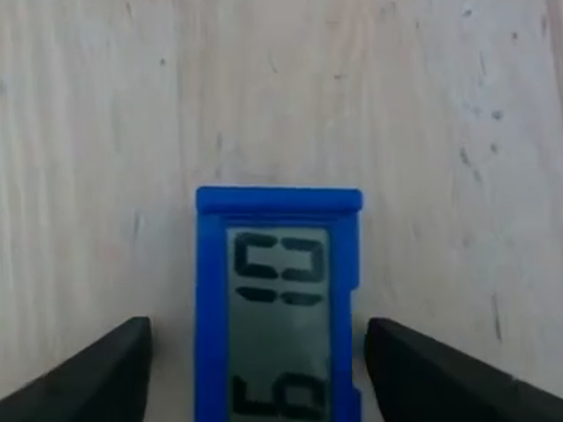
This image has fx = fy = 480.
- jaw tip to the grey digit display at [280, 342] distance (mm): 13
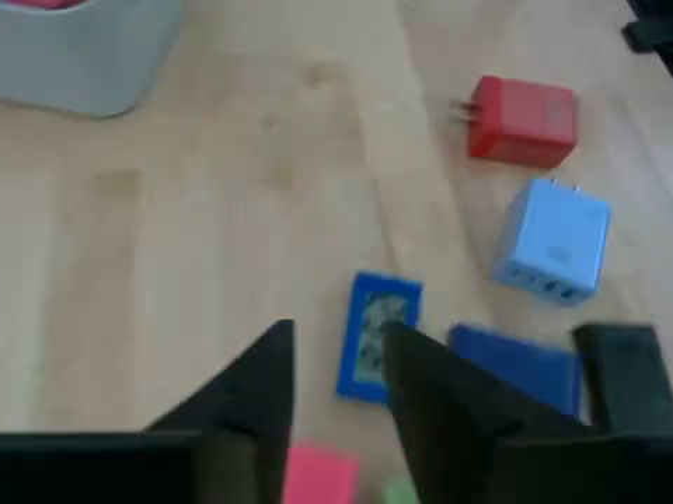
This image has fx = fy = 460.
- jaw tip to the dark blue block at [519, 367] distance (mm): 149
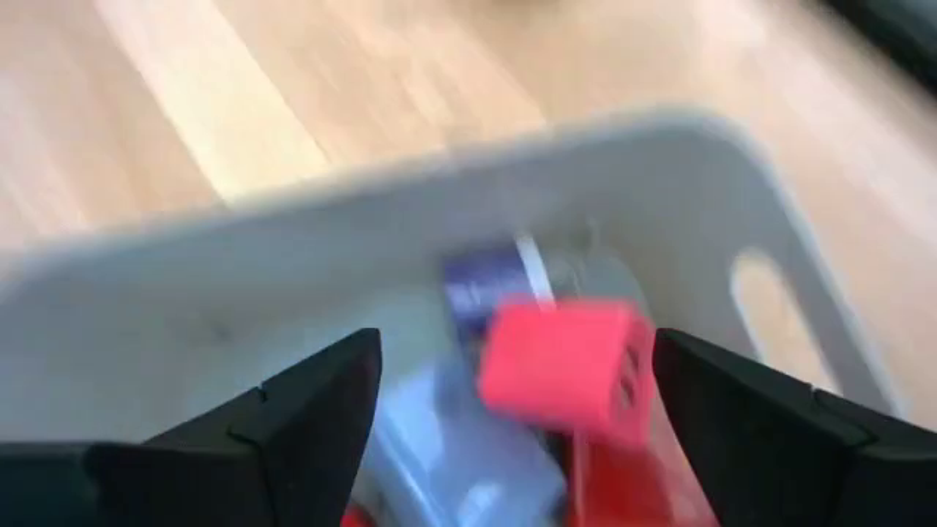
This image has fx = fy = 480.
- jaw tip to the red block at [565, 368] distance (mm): 19
